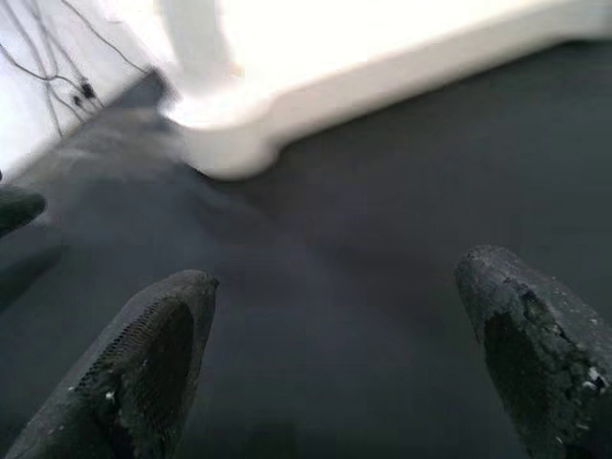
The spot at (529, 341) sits 7.1 centimetres from the camera.
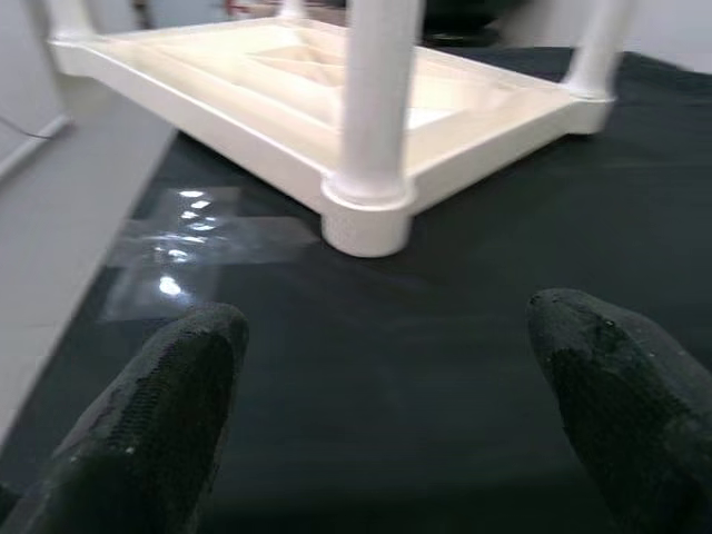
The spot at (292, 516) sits 17.4 centimetres from the camera.
